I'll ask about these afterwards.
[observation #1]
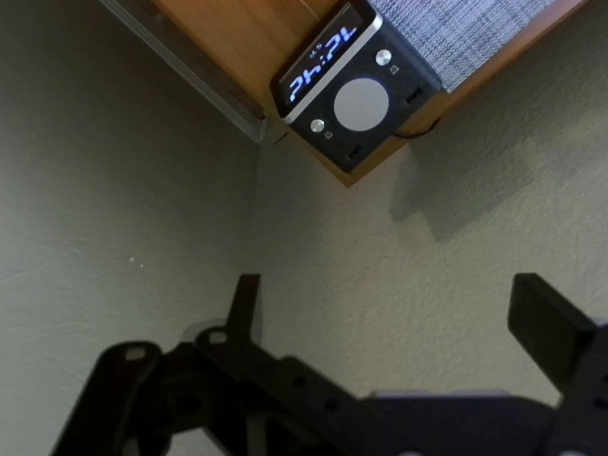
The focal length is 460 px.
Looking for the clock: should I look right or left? right
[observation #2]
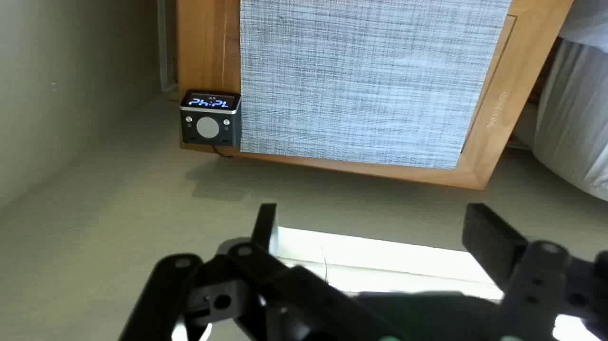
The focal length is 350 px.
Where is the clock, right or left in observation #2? left
